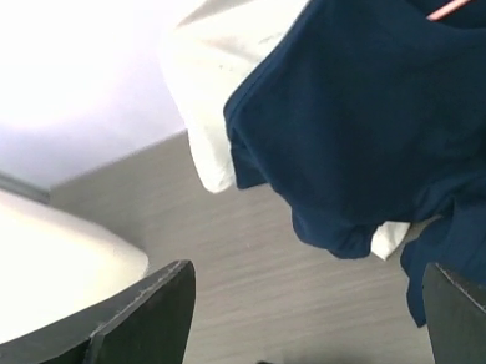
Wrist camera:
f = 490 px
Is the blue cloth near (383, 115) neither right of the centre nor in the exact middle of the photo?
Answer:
No.
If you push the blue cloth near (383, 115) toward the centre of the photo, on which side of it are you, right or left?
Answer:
Right.
